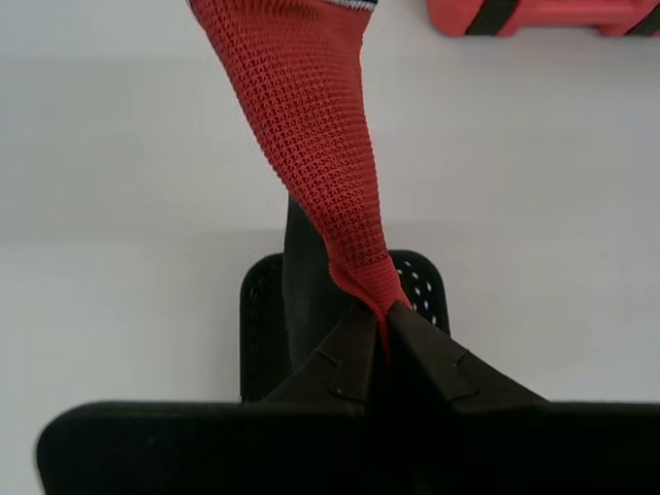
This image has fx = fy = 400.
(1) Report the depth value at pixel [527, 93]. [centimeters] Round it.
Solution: 39 centimeters
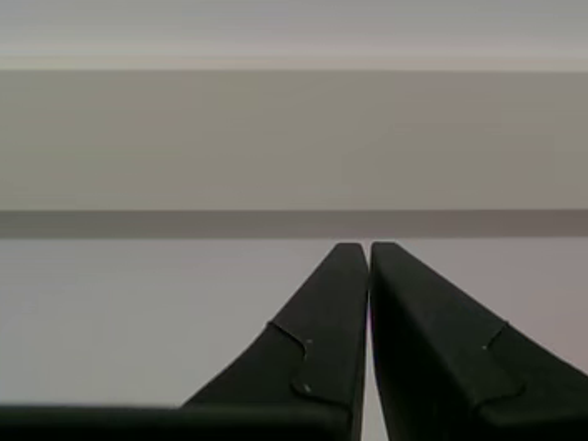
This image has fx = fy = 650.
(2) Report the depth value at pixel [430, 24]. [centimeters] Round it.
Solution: 43 centimeters
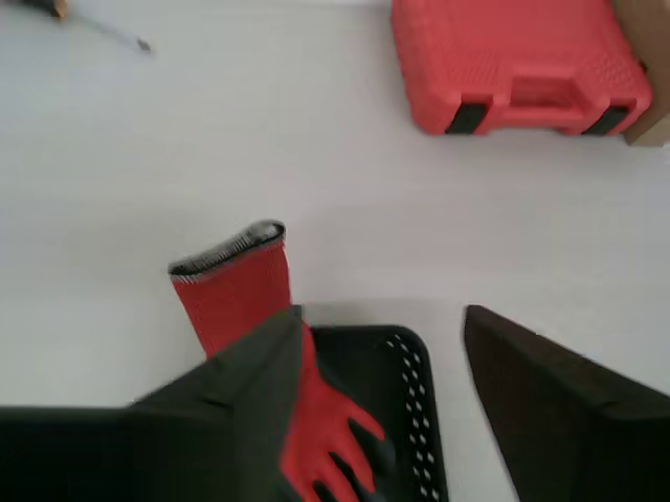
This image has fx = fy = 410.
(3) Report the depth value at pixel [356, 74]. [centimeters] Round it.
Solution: 48 centimeters
